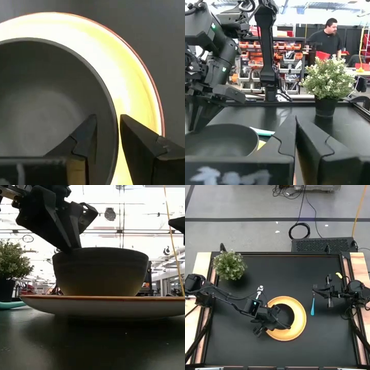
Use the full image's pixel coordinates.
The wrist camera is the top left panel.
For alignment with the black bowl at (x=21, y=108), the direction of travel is left.
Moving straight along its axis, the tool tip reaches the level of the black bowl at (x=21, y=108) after 4.8 centimeters.
